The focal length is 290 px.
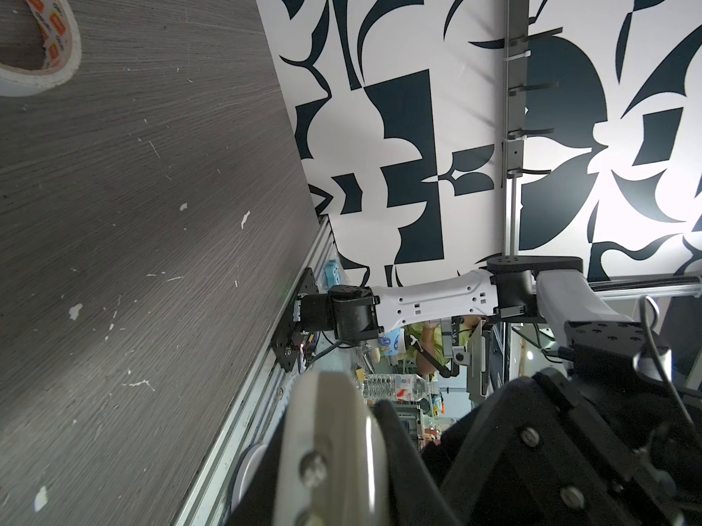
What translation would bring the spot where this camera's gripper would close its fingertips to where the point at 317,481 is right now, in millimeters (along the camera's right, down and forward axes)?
(-1, -9, -39)

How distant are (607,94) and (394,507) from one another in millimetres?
776

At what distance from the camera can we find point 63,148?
19.8 centimetres

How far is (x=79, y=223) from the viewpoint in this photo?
0.673 feet

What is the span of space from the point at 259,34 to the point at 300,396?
622mm

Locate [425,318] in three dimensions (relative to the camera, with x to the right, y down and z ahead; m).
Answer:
(0.122, 0.085, 0.495)

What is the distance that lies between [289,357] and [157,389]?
0.786 feet

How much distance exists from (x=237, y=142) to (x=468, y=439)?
423 mm

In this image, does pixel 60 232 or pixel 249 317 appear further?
pixel 249 317

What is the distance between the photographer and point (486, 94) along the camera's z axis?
594 millimetres

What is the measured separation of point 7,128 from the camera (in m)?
0.17

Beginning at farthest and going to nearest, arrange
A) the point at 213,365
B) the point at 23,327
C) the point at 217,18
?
the point at 217,18, the point at 213,365, the point at 23,327

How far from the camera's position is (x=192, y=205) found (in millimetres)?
316

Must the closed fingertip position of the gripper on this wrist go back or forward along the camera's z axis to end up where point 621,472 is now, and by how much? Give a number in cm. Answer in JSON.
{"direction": "forward", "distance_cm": 3.1}

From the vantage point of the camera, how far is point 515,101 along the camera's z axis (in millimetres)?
570

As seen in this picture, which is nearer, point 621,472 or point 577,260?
point 621,472

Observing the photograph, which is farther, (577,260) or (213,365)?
(577,260)

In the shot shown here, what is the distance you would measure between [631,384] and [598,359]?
21 millimetres

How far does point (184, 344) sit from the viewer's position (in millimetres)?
290

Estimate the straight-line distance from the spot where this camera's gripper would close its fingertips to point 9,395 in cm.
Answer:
20.8

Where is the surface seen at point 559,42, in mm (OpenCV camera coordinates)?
(376, -375, 538)

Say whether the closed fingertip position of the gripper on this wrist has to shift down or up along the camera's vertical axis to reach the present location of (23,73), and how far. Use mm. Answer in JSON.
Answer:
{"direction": "up", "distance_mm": 151}

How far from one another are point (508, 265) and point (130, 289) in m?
0.48

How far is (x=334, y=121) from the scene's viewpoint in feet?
2.15

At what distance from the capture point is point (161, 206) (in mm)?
276

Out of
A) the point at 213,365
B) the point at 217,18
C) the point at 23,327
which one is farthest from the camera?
the point at 217,18

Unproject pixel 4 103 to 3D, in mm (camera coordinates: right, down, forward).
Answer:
(-216, -92, 168)
